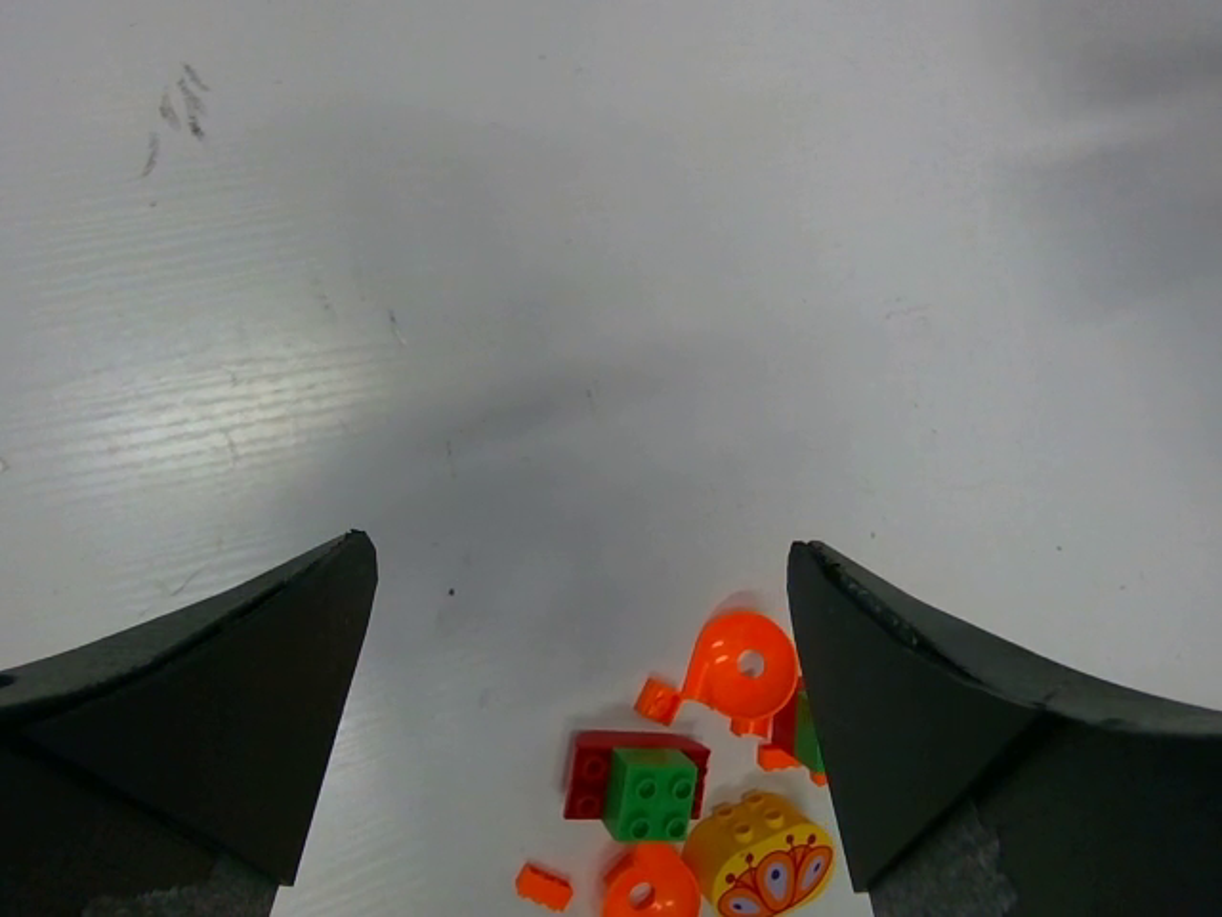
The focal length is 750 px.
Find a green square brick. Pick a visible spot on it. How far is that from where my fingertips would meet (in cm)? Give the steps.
Where the fingertips would meet: pixel (578, 552), depth: about 14.9 cm
Green square brick: pixel (652, 788), depth: about 30.0 cm
Ahead = object depth - fingertip depth = 30.0 - 14.9 = 15.1 cm
Right of the fingertips: about 2.3 cm
Down from the fingertips: about 11.3 cm
Distance = sqrt(ahead^2 + right^2 + down^2) = sqrt(15.1^2 + 2.3^2 + 11.3^2) = 19.0 cm
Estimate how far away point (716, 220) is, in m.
0.340
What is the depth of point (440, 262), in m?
0.301
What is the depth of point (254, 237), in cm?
27.8
